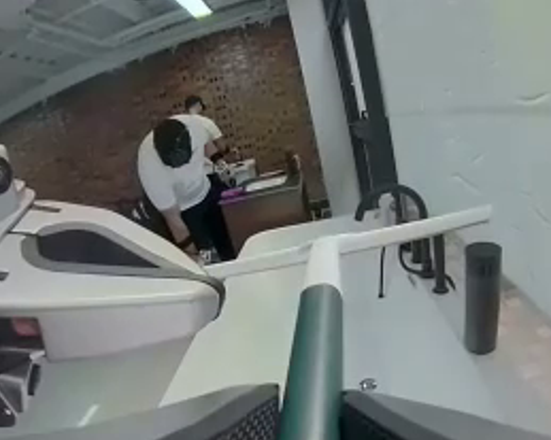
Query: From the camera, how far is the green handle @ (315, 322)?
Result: 0.12 metres
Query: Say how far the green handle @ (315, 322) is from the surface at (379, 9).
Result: 1.53 metres
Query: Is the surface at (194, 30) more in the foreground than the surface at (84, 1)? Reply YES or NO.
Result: NO
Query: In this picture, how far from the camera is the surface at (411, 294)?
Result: 0.86 metres
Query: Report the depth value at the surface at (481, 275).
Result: 0.50 metres
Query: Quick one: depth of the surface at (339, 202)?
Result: 2.96 metres
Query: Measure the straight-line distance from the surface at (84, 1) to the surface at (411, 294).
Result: 3.53 metres
